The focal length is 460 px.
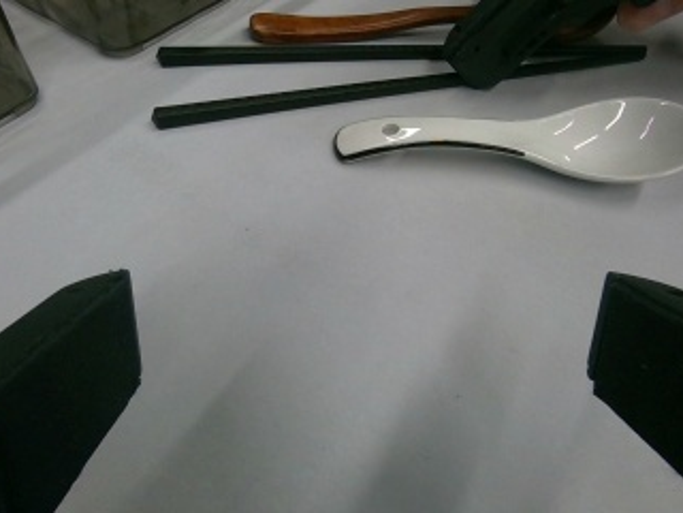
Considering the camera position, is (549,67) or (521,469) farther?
(549,67)

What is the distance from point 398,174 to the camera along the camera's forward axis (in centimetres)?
17.4

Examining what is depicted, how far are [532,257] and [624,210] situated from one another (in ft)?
0.162

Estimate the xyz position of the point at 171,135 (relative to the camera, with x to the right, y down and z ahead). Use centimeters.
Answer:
(-6.3, -4.5, 16.9)

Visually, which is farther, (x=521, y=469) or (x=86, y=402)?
(x=521, y=469)

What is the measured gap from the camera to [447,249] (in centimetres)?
15.7

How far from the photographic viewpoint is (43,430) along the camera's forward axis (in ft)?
0.192

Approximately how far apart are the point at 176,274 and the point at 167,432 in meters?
0.046

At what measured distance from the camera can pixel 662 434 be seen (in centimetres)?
7.1

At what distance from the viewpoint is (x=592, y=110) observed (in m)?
0.186

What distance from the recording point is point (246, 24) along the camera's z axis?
215mm

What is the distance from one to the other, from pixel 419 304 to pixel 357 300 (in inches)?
0.76

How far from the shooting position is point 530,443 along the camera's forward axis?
125mm

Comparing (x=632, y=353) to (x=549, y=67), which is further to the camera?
(x=549, y=67)

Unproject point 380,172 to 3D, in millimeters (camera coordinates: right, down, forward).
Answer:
(14, -31, 173)

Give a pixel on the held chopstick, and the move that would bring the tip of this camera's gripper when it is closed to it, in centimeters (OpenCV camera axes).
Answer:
(297,99), offset (-2.2, -7.0, 7.1)

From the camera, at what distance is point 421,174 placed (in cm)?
17.5

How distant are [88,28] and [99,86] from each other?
2.7 cm

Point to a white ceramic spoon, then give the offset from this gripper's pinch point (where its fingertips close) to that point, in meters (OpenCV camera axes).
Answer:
[553, 129], offset (0.077, -0.057, 0.069)
